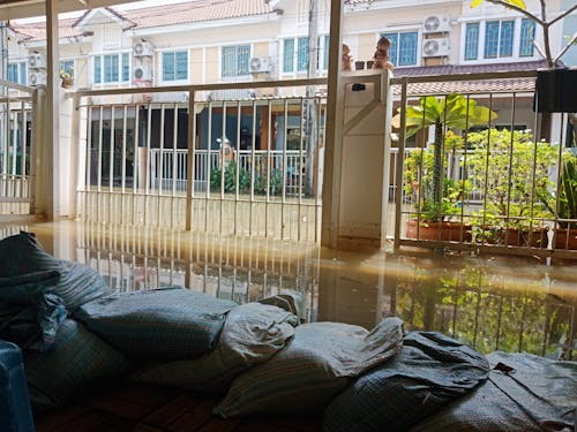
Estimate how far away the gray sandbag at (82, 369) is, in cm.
126.6
